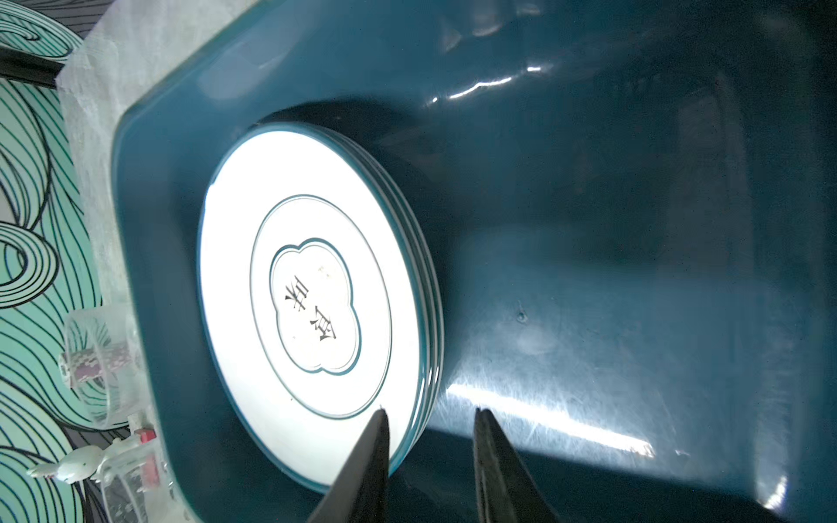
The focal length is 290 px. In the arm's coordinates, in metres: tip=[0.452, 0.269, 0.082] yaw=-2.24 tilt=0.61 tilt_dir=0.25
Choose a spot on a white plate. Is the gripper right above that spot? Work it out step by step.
White plate: at (315, 318)
Spot straight below the gripper: (490, 347)
Error right in the image ≈ -0.100 m
Error up in the image ≈ 0.007 m
Image right, in the arm's axes = (cos(yaw), sin(yaw)) = (cos(-2.24), sin(-2.24)) = (-0.620, -0.784)
Image up, in the arm's axes = (-sin(yaw), cos(yaw)) = (0.784, -0.620)
Move = error right · image right + error up · image up = -0.100 · (-0.620, -0.784) + 0.007 · (0.784, -0.620) = (0.067, 0.074) m
Target = tip + move = (0.452, 0.269) + (0.067, 0.074) = (0.519, 0.343) m
Distance to move = √(0.067² + 0.074²) = 0.100 m
Lined up (within 0.02 m)? 0.100 ≥ 0.02, so no
